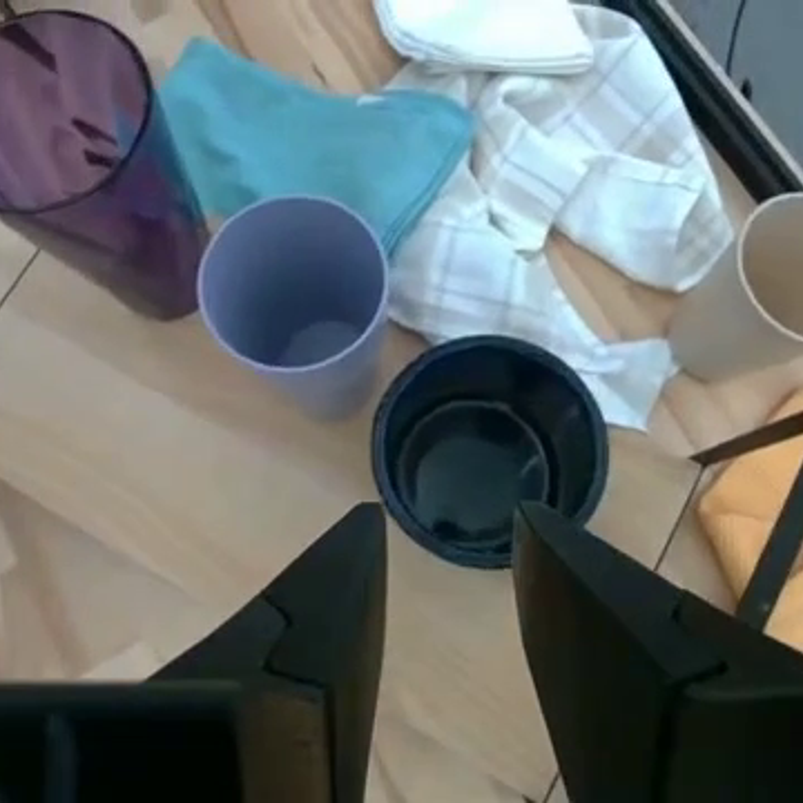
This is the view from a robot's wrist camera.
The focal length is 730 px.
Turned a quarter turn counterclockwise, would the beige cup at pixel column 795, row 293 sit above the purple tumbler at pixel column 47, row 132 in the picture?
Yes.
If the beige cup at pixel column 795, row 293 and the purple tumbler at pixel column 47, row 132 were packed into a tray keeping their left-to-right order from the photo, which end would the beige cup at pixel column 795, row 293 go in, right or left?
Right.
